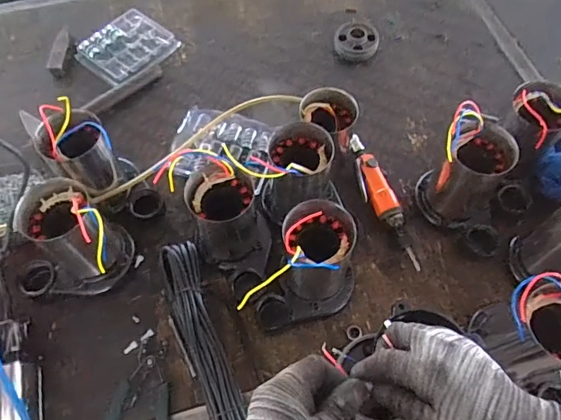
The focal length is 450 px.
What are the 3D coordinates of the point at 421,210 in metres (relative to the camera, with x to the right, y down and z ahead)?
(0.238, 0.000, 0.759)

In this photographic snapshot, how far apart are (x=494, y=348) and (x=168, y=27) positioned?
86.5 cm

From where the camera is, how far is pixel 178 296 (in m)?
0.65

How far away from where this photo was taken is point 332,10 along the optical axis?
1.01m

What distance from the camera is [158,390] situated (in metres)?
0.62

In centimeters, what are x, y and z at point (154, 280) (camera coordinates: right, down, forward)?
(-19.9, 11.2, 71.5)

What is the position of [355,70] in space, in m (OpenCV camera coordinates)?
(0.154, -0.286, 0.922)

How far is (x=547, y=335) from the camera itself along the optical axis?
0.56m

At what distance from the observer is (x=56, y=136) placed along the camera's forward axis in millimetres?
633

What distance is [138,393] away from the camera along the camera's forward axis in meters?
0.63

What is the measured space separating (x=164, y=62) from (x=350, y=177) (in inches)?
18.36

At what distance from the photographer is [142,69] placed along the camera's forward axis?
92.4 cm

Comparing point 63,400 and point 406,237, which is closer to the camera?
point 63,400

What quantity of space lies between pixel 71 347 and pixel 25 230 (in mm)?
187

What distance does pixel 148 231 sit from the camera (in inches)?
29.30

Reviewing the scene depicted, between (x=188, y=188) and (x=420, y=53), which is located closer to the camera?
(x=188, y=188)

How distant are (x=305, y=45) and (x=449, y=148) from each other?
473mm

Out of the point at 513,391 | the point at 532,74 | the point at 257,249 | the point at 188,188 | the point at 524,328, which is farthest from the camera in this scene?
the point at 532,74

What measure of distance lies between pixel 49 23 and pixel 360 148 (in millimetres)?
759

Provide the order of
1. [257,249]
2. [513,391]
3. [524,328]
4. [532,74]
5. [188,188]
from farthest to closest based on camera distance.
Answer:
[532,74] → [257,249] → [188,188] → [524,328] → [513,391]

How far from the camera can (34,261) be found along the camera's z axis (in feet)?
2.25

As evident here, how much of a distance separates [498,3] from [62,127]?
0.97 meters

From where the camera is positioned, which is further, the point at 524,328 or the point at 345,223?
the point at 345,223
